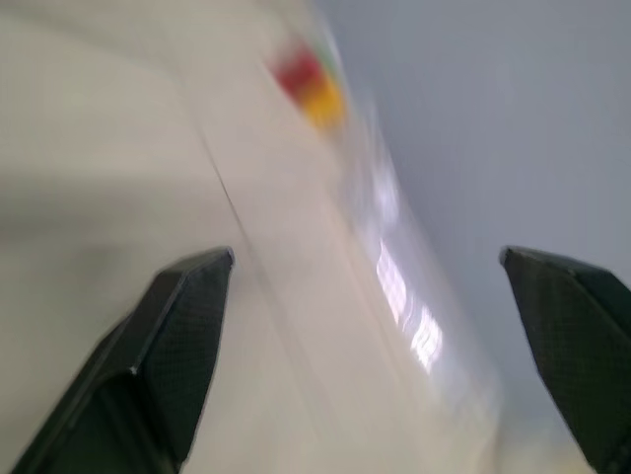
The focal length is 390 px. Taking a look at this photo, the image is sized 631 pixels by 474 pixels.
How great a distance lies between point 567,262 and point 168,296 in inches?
3.13

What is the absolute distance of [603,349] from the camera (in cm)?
6.5

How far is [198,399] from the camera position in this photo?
0.252 ft

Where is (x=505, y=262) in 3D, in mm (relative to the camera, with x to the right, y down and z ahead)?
(53, 7, 105)

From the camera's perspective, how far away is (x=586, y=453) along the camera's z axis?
71 millimetres

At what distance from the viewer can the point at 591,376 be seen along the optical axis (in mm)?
68

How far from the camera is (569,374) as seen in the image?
0.246 feet

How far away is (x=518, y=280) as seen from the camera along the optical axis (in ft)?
0.315

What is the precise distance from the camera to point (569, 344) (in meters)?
0.074

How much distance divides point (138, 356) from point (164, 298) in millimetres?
13

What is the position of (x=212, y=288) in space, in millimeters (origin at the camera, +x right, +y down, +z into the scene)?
(-21, 11, 85)

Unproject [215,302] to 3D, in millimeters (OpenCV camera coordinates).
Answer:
(-21, 15, 87)

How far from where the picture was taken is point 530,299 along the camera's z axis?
0.090 meters

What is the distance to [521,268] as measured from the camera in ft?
0.309
